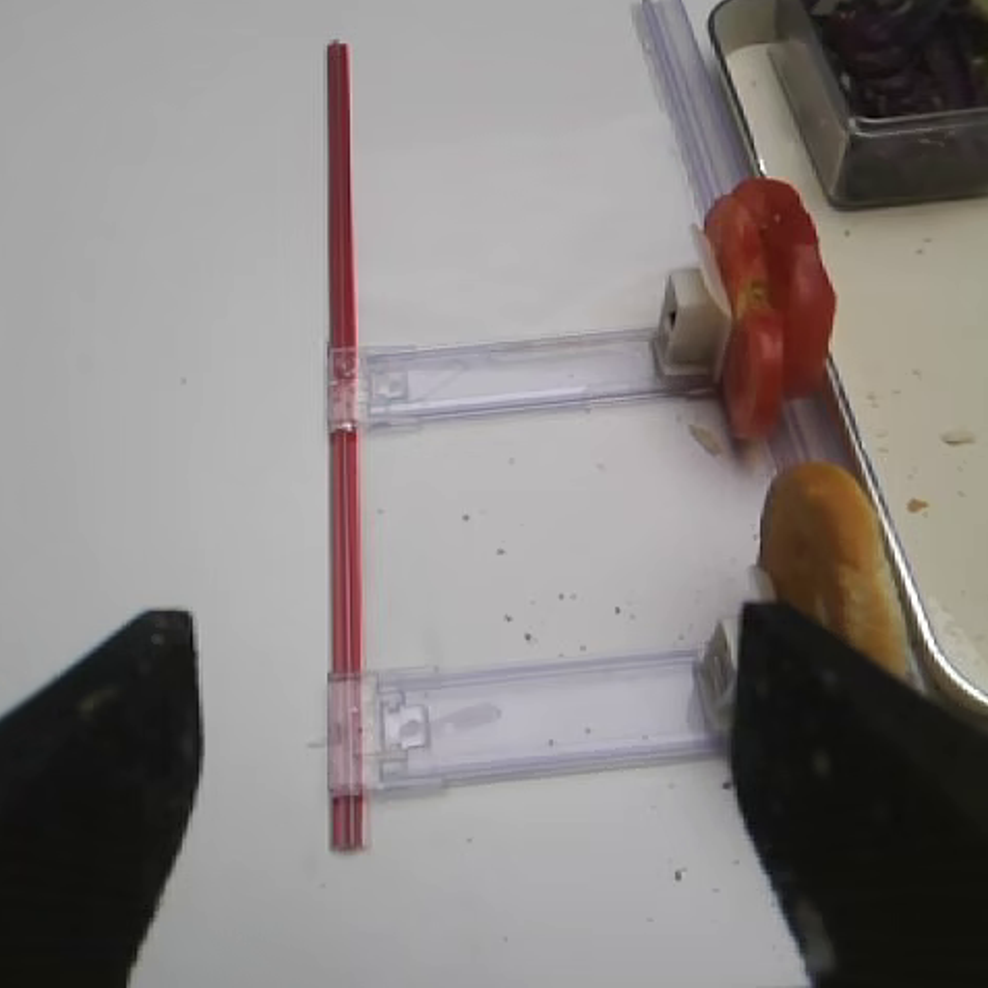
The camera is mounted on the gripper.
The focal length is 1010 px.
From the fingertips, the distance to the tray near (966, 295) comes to 370 mm.
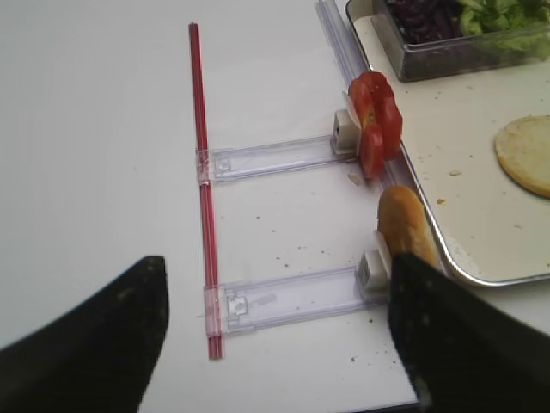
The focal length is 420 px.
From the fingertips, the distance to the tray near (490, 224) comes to 297 mm.
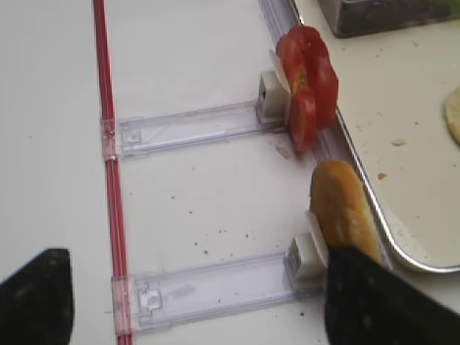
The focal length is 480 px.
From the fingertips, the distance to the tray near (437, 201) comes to 295 mm.
